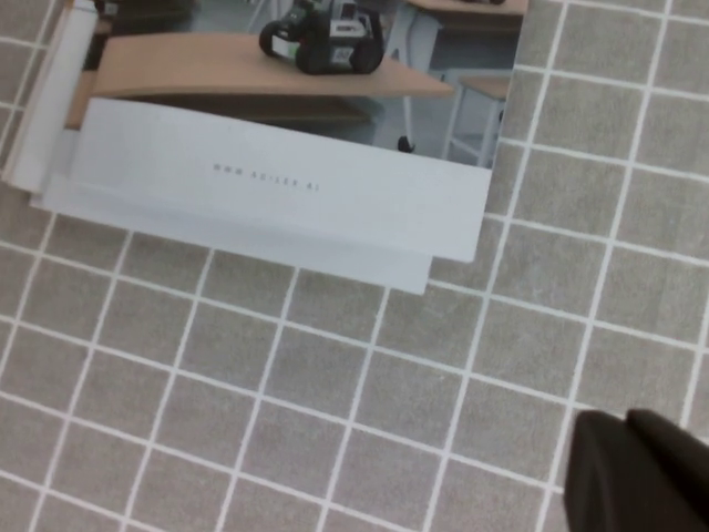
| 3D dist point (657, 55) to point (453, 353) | 17.5cm |
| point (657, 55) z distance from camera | 32.9cm |
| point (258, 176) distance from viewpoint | 33.6cm |
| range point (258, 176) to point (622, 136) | 17.8cm |
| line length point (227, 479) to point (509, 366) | 14.8cm |
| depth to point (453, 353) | 32.3cm |
